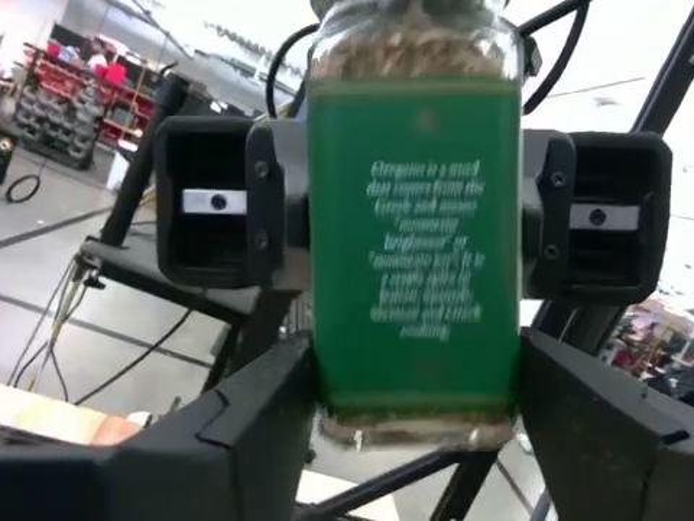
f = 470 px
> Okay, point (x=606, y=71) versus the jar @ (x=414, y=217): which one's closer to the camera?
The jar @ (x=414, y=217)
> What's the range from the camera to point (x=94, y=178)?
528.4 cm
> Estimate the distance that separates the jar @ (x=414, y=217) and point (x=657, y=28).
424.6 cm
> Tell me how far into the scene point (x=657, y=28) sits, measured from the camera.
327.4 cm
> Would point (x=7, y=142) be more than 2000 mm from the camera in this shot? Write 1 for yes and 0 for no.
1
